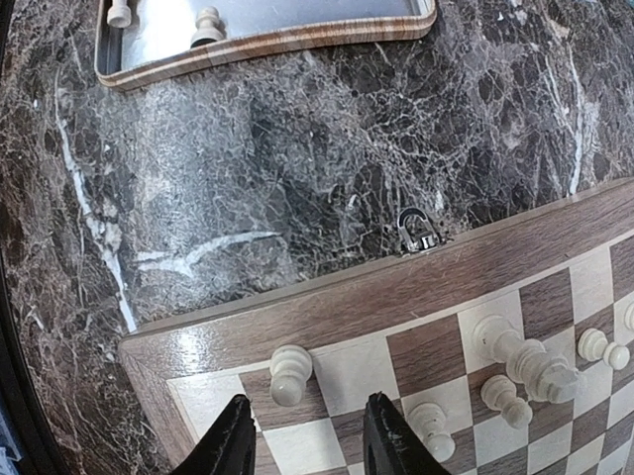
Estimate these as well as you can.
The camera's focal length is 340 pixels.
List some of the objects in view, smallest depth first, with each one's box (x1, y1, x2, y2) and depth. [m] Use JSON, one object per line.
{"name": "white chess pawn", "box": [480, 375, 533, 429], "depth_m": 0.118}
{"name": "white chess pawn", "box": [269, 345, 313, 407], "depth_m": 0.119}
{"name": "white chess pawn", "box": [407, 403, 456, 462], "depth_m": 0.119}
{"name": "wooden chess board", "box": [120, 181, 634, 475], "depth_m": 0.126}
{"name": "white chess pawn", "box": [191, 7, 224, 48], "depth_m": 0.131}
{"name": "wooden tray", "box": [95, 0, 437, 91], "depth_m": 0.144}

